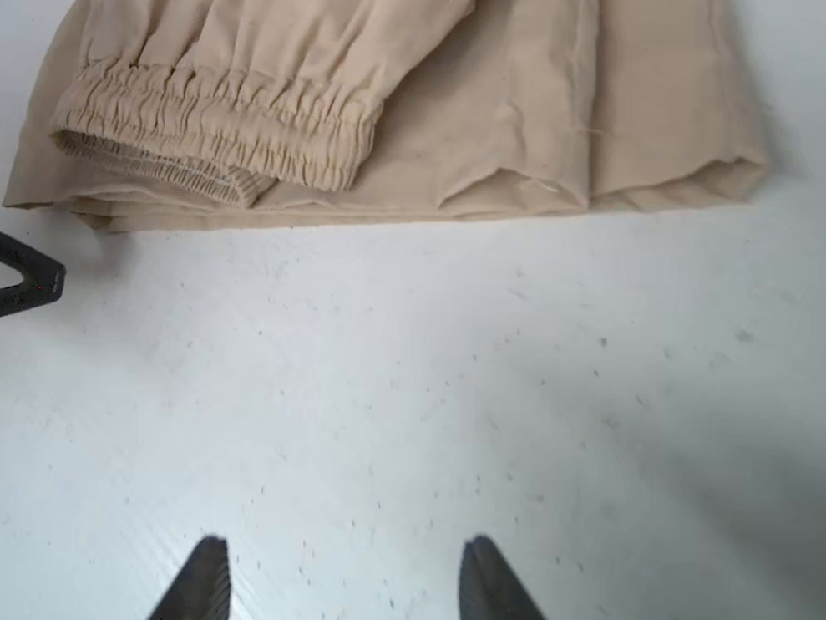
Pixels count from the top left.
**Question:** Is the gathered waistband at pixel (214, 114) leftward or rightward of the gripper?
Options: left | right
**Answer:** left

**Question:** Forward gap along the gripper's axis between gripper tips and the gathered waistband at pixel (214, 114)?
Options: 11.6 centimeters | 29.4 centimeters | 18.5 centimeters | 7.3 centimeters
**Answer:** 18.5 centimeters

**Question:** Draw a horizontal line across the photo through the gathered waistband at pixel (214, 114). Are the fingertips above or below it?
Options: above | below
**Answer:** below

